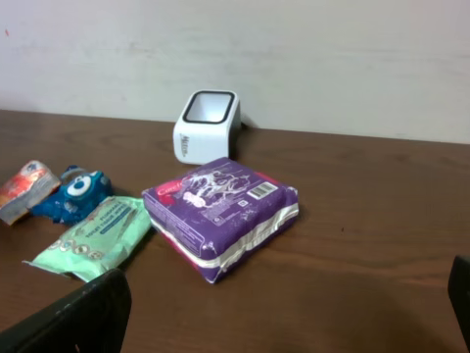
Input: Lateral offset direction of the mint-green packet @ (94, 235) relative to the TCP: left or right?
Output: Left
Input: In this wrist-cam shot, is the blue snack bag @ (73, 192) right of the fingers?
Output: No
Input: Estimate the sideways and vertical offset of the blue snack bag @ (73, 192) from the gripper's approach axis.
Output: Left 22.9 cm, down 9.0 cm
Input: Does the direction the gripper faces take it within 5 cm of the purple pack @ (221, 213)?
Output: No
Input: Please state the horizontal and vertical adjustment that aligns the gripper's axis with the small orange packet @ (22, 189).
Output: Left 30.9 cm, down 9.9 cm
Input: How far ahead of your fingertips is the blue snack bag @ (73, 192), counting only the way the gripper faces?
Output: Around 23.4 cm
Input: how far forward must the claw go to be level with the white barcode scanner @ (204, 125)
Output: Around 39.0 cm
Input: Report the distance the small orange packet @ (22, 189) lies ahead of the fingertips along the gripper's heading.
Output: Around 25.8 cm
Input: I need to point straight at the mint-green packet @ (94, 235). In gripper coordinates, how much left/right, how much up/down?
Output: Left 19.0 cm, down 11.7 cm
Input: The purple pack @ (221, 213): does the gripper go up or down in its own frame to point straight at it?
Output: Down
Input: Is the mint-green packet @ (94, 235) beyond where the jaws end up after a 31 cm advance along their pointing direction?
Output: No
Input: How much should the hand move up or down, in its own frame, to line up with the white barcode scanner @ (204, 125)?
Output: Down 5.8 cm
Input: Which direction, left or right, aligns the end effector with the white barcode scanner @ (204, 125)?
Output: Left
